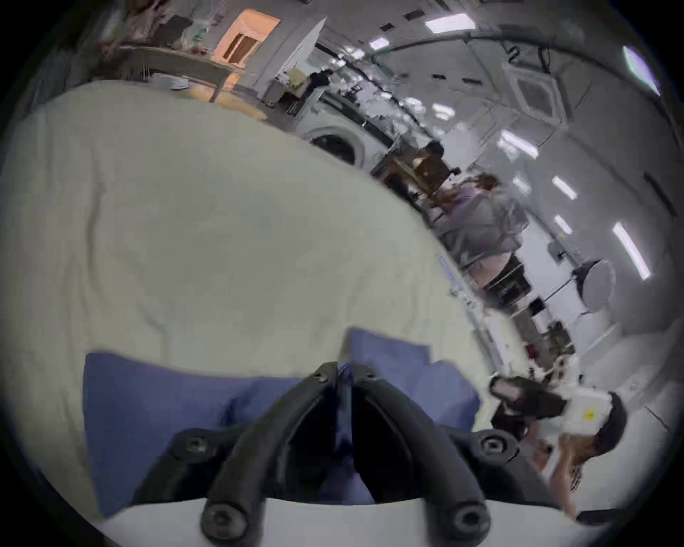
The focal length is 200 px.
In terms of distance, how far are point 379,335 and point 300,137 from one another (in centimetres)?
121.0

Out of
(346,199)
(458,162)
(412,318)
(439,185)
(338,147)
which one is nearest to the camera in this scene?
(412,318)

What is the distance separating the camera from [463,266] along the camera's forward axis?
1.28 metres

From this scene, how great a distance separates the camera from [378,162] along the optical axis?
125.2cm

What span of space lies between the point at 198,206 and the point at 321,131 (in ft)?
3.66

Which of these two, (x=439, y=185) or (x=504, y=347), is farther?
(x=439, y=185)

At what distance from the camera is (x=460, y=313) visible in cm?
54.5

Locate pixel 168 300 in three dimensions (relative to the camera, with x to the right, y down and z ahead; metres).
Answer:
(-0.143, 0.021, 0.127)

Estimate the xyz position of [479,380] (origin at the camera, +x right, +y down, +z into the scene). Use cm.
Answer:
(33.4, 25.9, 37.7)

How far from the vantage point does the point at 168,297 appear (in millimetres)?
127

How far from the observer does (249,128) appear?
508 millimetres

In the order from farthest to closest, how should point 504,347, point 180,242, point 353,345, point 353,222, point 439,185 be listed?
point 439,185 → point 504,347 → point 353,222 → point 353,345 → point 180,242

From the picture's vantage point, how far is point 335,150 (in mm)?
1162

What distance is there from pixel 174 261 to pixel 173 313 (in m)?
0.05

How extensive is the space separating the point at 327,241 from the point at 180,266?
22.8 centimetres

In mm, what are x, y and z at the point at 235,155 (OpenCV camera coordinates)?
(-221, -246, 335)

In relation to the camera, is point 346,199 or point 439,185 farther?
point 439,185

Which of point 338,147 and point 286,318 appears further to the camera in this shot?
point 338,147

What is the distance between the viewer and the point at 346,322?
241 mm

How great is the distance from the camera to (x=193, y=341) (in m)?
0.12

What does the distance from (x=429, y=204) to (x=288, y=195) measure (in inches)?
56.76

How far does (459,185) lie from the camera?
1342 mm

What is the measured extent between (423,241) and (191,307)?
803 mm
